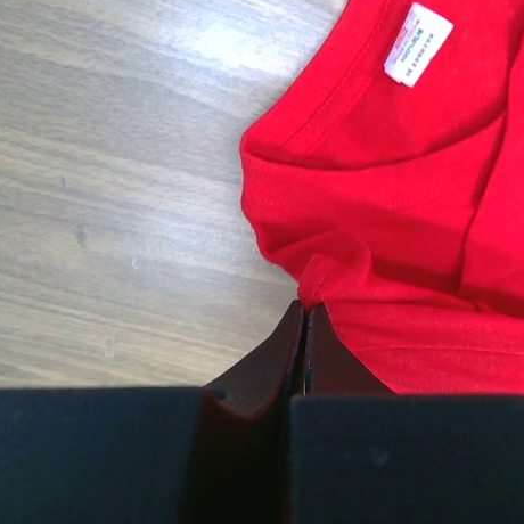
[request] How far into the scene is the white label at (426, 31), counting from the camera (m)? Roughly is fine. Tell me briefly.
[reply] Approximately 0.17 m.
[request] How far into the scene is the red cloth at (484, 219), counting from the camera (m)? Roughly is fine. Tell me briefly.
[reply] Approximately 0.21 m.
